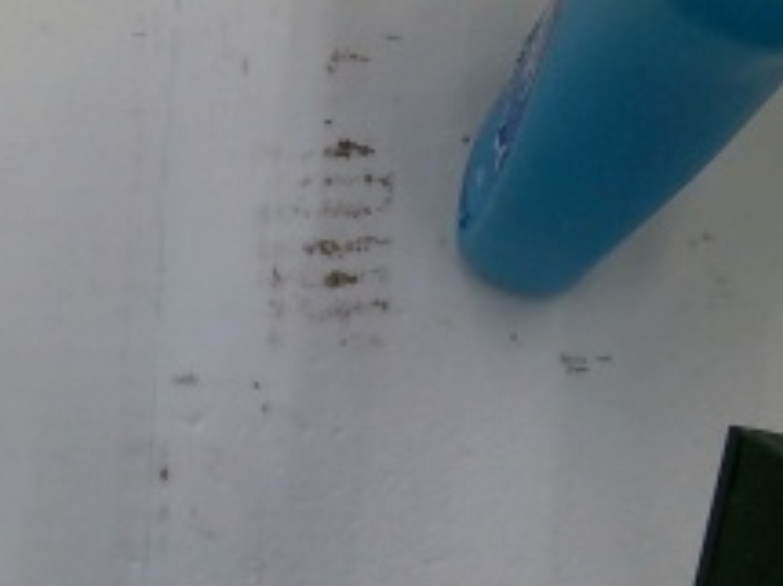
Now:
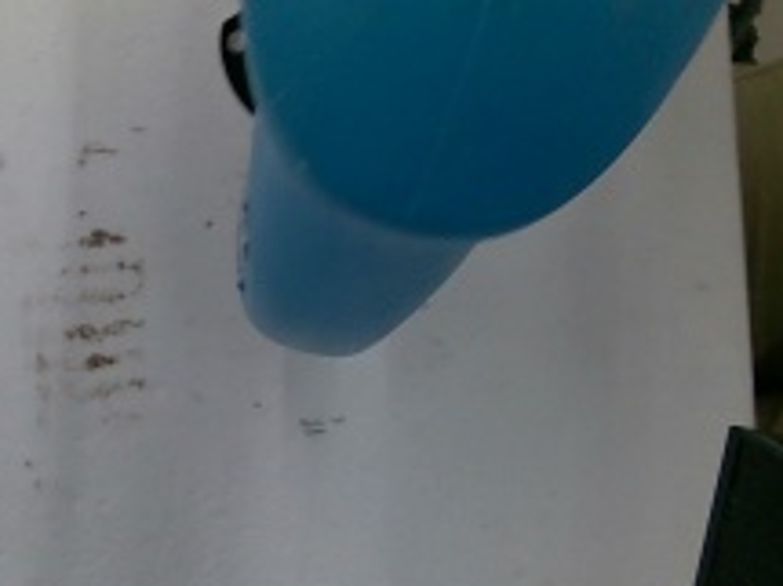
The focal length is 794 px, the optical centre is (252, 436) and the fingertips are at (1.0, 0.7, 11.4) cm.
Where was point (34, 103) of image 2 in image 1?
[282, 7]
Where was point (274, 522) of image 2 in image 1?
[528, 466]
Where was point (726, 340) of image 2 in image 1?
out of view
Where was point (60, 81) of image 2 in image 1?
out of view
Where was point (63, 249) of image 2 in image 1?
[306, 158]
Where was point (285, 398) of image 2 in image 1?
[546, 331]
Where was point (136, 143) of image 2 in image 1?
[391, 52]
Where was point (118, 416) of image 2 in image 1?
[358, 339]
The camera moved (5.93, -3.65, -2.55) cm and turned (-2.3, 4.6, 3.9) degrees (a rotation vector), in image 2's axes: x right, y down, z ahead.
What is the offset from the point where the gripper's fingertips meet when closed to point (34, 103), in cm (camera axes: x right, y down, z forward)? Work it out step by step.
In image 1: (282, 7)
Lens distortion: small
Without the rotation = (282, 7) rotated by (2.3, -4.6, -3.9) degrees = (187, -35)
Shift in x = 187 - 34 = 153 px
Pixels from centre = 187 - 252 = -65 px
Depth = (focal length * move right - pixels from centre * move ahead) / shift = (794 * 5.93 - (-65) * (-2.55)) / 153 = (4708.42 - 165.75) / 153 = 4542.67 / 153 = 29.7 cm
Right of the camera ~ -8.2 cm
Down from the camera ~ -12.6 cm
From the fingertips = (right, down, depth) - fingertips = (-8.2, -12.6, 29.7) - (1.0, 0.7, 11.4) = (-9.2, -13.3, 18.3) cm
Would closing now pinch that exact spot? no
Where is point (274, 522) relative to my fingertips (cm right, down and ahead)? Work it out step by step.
In image 1: (528, 466)
Lens distortion: small
Without the rotation = (528, 466) rotated by (2.3, -4.6, -3.9) degrees = (459, 418)
Shift in x = 459 - 274 = 185 px
Pixels from centre = 459 - 252 = 207 px
Depth = (focal length * move right - pixels from centre * move ahead) / shift = (794 * 5.93 - 207 * (-2.55)) / 185 = (4708.42 - (-527.85)) / 185 = 5236.27 / 185 = 28.3 cm
Right of the camera = (x - centre x) * depth / focal length = (274 - 252) * 28.3 / 794 = 0.8 cm
Down from the camera = (y - centre y) * depth / focal length = (522 - 436) * 28.3 / 794 = 3.1 cm
From the fingertips = (right, down, depth) - fingertips = (0.8, 3.1, 28.3) - (1.0, 0.7, 11.4) = (-0.2, 2.4, 16.9) cm
Would closing now pinch that exact spot? no
